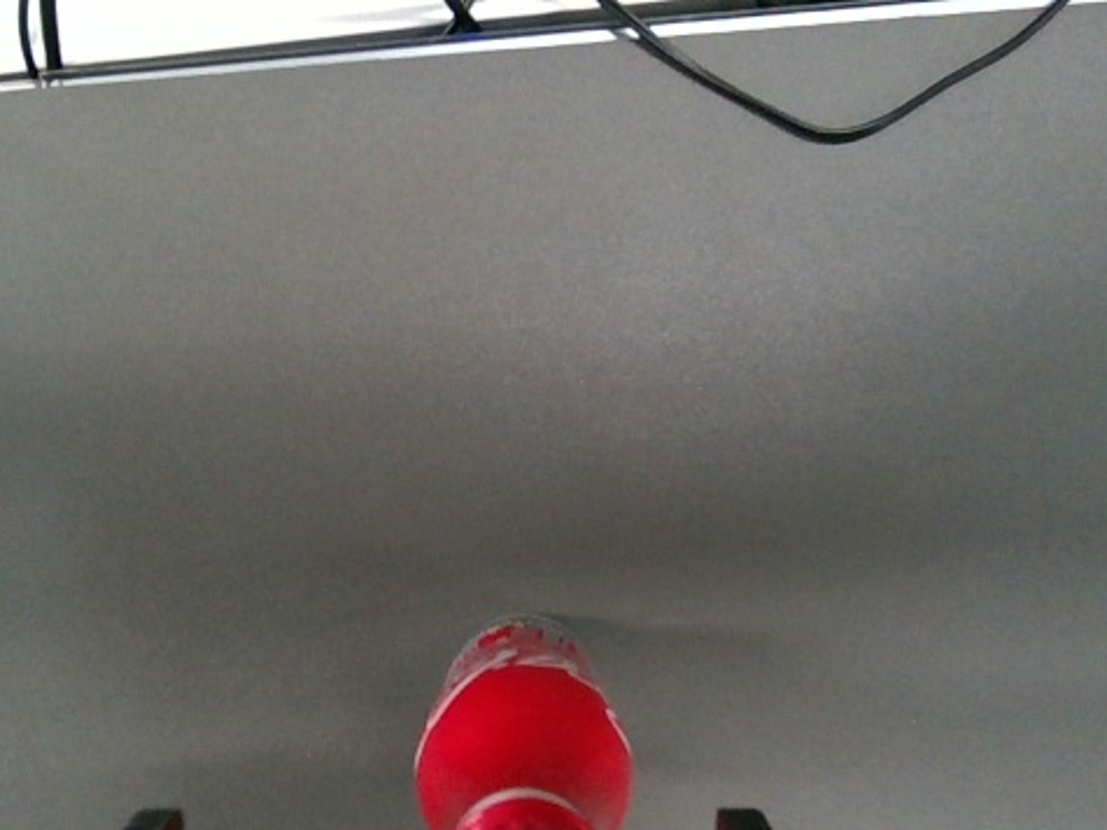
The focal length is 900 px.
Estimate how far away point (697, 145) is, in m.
0.318
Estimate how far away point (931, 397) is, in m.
0.317
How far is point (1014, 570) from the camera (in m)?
0.317
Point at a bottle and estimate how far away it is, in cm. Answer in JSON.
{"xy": [525, 758], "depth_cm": 17.3}
